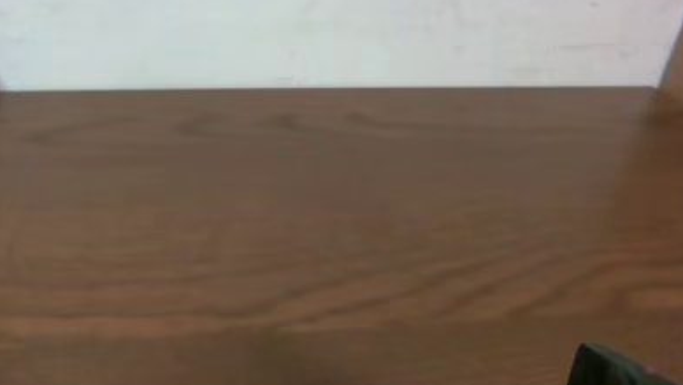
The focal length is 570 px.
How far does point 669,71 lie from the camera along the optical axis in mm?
691

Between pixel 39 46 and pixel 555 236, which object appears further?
pixel 39 46

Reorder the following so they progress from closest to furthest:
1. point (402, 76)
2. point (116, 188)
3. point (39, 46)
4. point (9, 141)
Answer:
point (116, 188) → point (9, 141) → point (39, 46) → point (402, 76)

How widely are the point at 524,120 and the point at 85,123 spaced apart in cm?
42.7

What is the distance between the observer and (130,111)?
530 millimetres

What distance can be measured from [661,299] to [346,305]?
201mm

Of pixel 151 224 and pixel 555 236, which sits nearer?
pixel 151 224

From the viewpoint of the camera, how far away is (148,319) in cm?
31.6

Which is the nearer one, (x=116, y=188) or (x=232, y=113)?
(x=116, y=188)

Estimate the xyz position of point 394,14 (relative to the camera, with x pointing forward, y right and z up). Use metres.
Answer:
(0.593, 0.052, 0.182)

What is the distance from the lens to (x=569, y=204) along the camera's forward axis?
1.540ft

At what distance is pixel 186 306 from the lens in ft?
1.076

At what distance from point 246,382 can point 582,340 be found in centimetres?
19.4

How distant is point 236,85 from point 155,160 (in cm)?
16.8

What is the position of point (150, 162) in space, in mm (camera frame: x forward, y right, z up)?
(456, -158, 25)

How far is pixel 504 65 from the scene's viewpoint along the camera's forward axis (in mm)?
653

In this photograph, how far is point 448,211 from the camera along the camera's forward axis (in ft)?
1.448

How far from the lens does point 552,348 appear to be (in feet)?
1.102

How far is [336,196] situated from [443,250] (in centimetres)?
9.3

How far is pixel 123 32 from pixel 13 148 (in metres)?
0.163

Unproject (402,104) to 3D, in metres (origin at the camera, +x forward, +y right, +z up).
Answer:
(0.602, 0.062, 0.091)

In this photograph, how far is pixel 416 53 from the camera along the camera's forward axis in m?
0.622

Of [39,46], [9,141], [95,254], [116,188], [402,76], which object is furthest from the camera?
[402,76]
